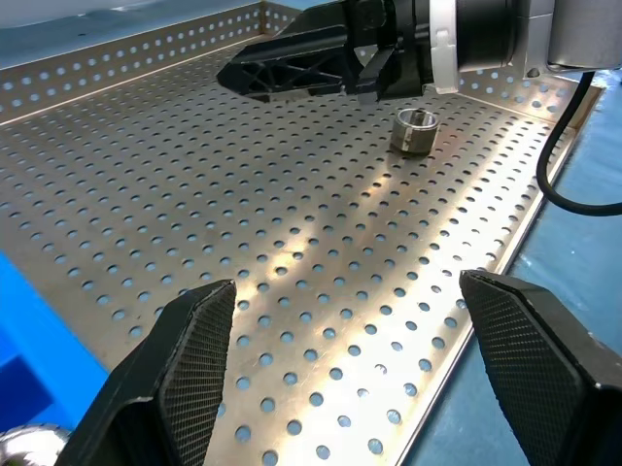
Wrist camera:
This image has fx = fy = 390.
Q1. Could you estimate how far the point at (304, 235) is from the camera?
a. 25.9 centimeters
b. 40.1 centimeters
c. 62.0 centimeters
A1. a. 25.9 centimeters

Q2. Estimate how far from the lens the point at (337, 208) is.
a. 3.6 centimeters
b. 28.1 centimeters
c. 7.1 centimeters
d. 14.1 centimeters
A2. b. 28.1 centimeters

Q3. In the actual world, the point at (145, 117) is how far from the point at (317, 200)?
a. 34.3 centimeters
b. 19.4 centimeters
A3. b. 19.4 centimeters

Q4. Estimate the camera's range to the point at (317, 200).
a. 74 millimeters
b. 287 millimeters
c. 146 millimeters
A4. b. 287 millimeters

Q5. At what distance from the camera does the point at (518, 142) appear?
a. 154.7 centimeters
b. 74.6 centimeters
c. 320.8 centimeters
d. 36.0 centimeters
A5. d. 36.0 centimeters

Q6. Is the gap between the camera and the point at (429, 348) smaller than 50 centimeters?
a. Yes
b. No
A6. a. Yes

